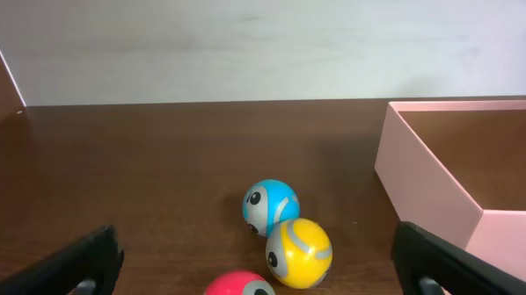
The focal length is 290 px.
offset to the yellow ball at (298, 243), gripper frame - 32 millimeters to the right, 108 millimeters down, 100 millimeters forward
the blue ball at (271, 204) vs the red ball at (237, 282) closer to fingers - the red ball
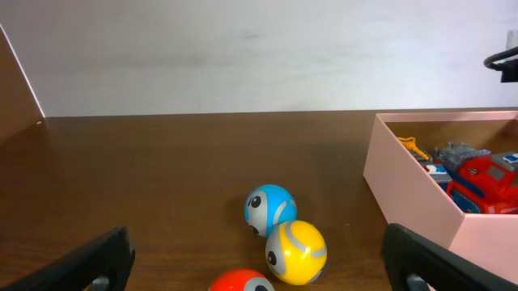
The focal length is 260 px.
offset to the red ball at (239, 279), gripper frame - 15 millimeters to the left, 111 millimeters down, 67 millimeters forward
the blue ball at (270, 207) vs the yellow ball at (295, 243) closer to fingers - the yellow ball
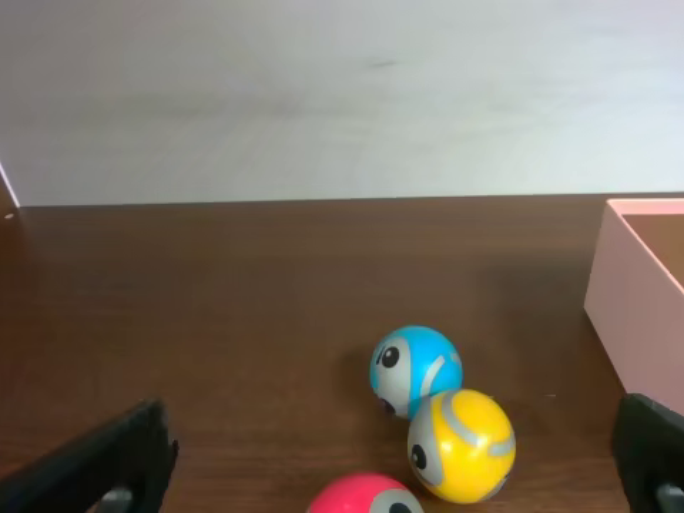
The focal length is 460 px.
offset to the red ball at (362, 492), gripper frame - 15 millimeters to the left, 110 millimeters down, 66 millimeters forward
the blue ball at (416, 368) vs the yellow ball at (460, 429) closer to fingers - the yellow ball
